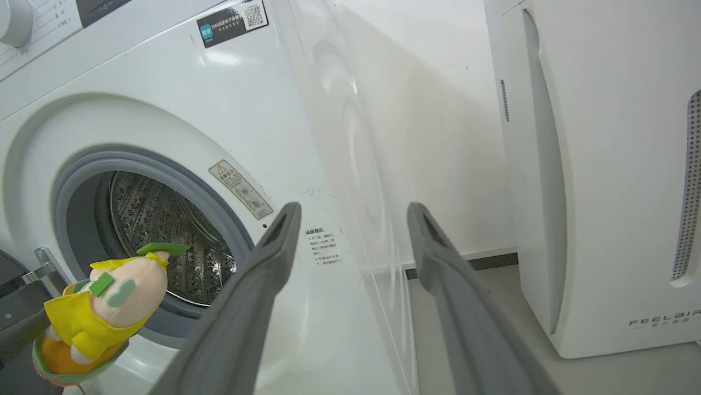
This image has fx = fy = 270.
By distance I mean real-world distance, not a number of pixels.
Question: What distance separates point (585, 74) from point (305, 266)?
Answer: 43.8 centimetres.

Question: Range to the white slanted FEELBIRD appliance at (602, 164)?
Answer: 37.3 centimetres.

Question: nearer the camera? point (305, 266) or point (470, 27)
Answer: Point (305, 266).

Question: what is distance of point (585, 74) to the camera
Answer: 34.3 centimetres.

